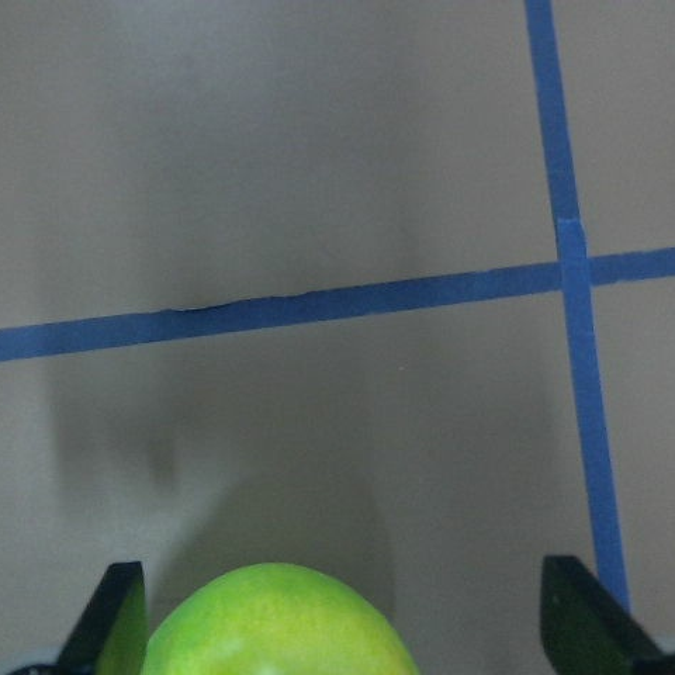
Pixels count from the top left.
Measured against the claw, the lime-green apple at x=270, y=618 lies left.
